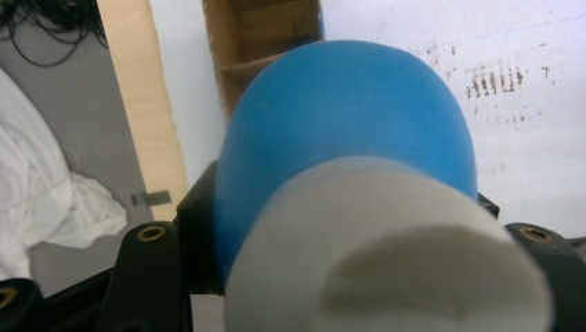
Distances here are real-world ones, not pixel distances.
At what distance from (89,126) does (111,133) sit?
101 mm

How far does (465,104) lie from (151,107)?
1.501ft

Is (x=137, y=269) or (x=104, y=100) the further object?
(x=104, y=100)

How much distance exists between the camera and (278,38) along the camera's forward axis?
0.412 meters

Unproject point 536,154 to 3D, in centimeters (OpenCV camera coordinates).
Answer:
(33.6, -1.7, 41.0)

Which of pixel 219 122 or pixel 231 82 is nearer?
pixel 231 82

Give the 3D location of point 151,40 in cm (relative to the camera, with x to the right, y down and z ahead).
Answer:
(-21.1, -18.7, 44.3)

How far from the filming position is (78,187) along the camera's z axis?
1224mm

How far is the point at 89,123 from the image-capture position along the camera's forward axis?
1.223 metres

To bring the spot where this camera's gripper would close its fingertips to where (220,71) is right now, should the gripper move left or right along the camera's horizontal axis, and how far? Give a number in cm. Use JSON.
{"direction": "left", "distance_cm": 7.4}

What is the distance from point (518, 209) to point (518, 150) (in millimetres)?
86

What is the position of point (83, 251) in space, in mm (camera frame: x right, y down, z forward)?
(-914, 369, 1296)

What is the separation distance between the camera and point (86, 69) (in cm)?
119.4

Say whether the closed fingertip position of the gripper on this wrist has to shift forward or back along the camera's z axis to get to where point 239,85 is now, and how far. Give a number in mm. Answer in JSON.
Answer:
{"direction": "forward", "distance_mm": 173}

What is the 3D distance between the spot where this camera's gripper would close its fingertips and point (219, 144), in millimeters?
364

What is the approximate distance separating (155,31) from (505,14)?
48.0 centimetres

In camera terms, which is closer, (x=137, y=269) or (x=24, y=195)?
(x=137, y=269)

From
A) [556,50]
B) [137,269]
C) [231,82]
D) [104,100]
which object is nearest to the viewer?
[137,269]

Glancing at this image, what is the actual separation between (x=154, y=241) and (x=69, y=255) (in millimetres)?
1589

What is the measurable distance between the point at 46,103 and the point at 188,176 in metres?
1.186

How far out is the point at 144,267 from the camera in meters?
0.072

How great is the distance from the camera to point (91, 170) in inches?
49.47

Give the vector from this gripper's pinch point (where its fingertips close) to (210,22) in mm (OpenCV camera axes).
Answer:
(-83, -135, 153)

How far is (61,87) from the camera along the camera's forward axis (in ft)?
3.995

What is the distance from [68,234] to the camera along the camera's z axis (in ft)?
4.118

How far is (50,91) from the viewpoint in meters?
1.226

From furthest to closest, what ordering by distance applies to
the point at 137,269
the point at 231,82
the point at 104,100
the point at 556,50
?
the point at 104,100
the point at 556,50
the point at 231,82
the point at 137,269
